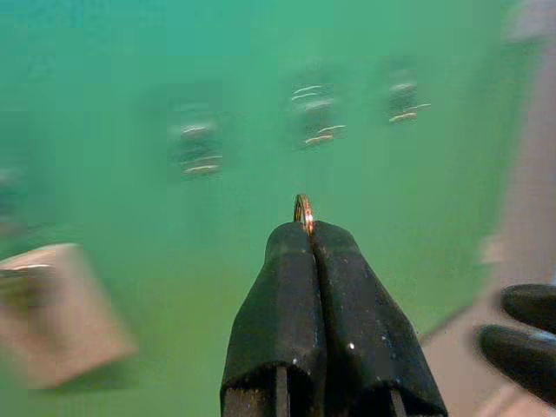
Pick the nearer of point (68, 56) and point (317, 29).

That's point (68, 56).

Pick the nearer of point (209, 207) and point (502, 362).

That's point (502, 362).

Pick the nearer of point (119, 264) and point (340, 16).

That's point (119, 264).

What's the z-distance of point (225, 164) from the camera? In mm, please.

That's 232 mm.

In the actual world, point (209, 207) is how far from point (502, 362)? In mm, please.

My estimate is 181 mm.

